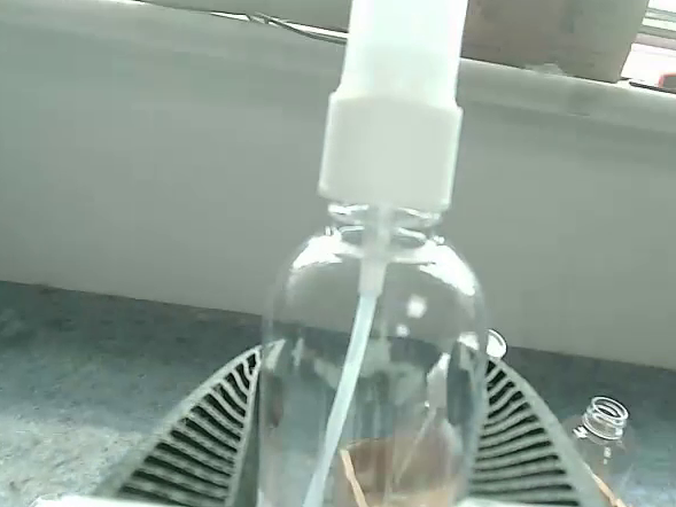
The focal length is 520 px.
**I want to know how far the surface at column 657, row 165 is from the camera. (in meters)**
0.446 m

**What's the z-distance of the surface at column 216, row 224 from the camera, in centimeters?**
48.1 cm

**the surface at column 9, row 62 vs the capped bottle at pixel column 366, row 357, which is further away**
The surface at column 9, row 62

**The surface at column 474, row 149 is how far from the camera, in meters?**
0.445 m

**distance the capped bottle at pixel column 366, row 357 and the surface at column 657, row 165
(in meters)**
0.462 m

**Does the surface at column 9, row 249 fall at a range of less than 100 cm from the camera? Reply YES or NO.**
YES

